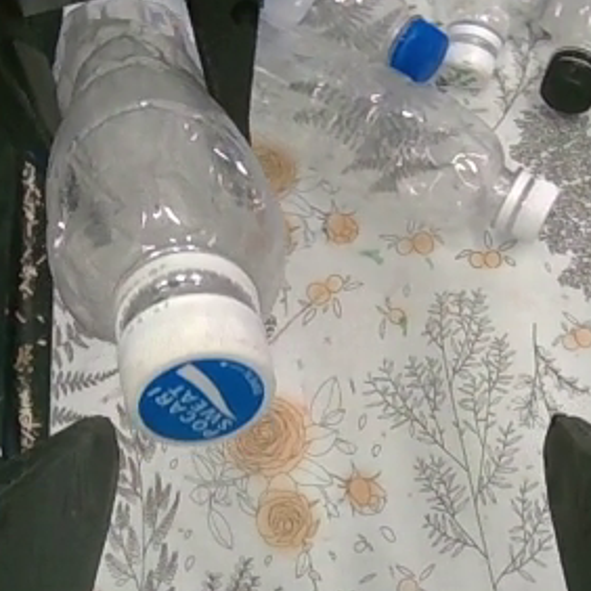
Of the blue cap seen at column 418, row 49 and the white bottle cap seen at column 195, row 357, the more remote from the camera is the blue cap.
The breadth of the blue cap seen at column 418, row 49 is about 2.7 cm.
